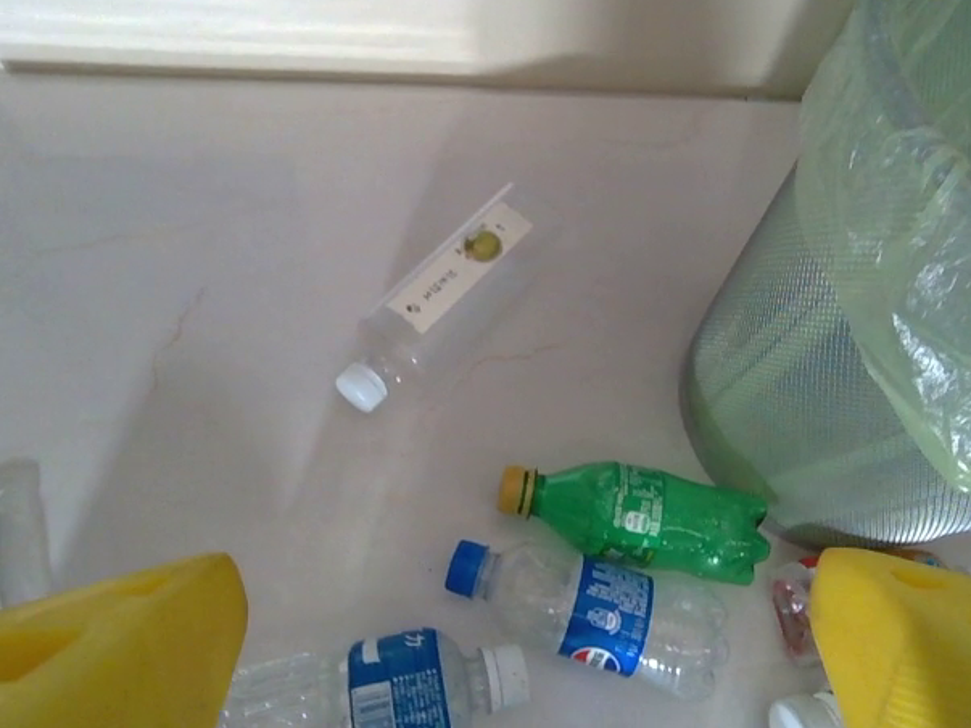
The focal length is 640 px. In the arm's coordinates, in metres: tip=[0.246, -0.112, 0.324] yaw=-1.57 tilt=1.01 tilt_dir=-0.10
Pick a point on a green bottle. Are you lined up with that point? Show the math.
Green bottle: pixel (644, 519)
Where the gripper would land if it went straight down: (446, 689)
Gap right in the picture ~ 0.109 m
Gap up in the picture ~ 0.087 m
Picture right, in the arm's axes = (cos(yaw), sin(yaw)) = (cos(-1.57), sin(-1.57)) = (0.001, -1.000)
Picture up, in the arm's axes = (-sin(yaw), cos(yaw)) = (1.000, 0.001)
Move = gap right * picture right + gap up * picture up = 0.109 * (0.001, -1.000) + 0.087 * (1.000, 0.001) = (0.087, -0.109) m
Goal = tip + move = (0.246, -0.112) + (0.087, -0.109) = (0.333, -0.221) m
Distance to move = sqrt(0.087**2 + (-0.109)**2) = 0.139 m
Lined up (within 0.02 m)? 0.139 >= 0.02, so no
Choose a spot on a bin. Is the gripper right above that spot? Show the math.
Bin: pixel (870, 285)
Where the gripper would land if it went straight down: (446, 689)
Gap right in the picture ~ 0.144 m
Gap up in the picture ~ 0.125 m
Picture right, in the arm's axes = (cos(yaw), sin(yaw)) = (cos(-1.57), sin(-1.57)) = (0.001, -1.000)
Picture up, in the arm's axes = (-sin(yaw), cos(yaw)) = (1.000, 0.001)
Move = gap right * picture right + gap up * picture up = 0.144 * (0.001, -1.000) + 0.125 * (1.000, 0.001) = (0.125, -0.144) m
Goal = tip + move = (0.246, -0.112) + (0.125, -0.144) = (0.371, -0.256) m
Distance to move = sqrt(0.125**2 + (-0.144)**2) = 0.191 m
Lined up (within 0.02 m)? 0.191 >= 0.02, so no
